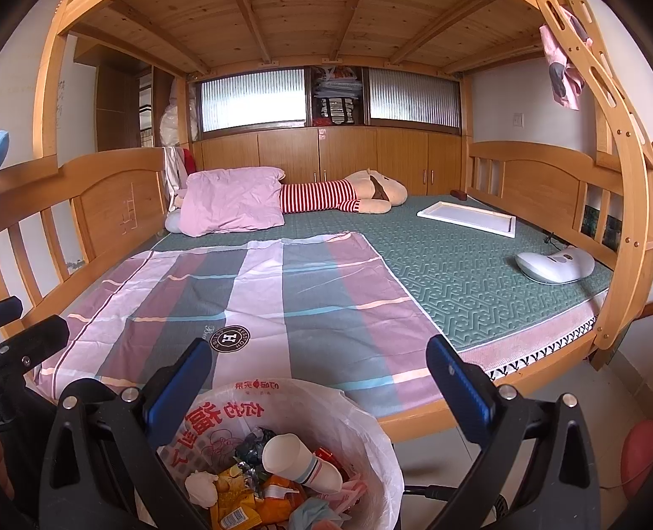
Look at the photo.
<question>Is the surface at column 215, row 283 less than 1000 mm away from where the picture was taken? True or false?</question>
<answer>True.</answer>
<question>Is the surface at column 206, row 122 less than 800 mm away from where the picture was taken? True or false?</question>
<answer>False.</answer>
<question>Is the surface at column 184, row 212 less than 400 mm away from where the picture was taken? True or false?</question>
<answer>False.</answer>
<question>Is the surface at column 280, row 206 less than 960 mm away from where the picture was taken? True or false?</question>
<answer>False.</answer>
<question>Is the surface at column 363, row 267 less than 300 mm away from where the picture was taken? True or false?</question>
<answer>False.</answer>
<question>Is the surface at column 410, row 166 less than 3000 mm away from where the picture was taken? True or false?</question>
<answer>True.</answer>
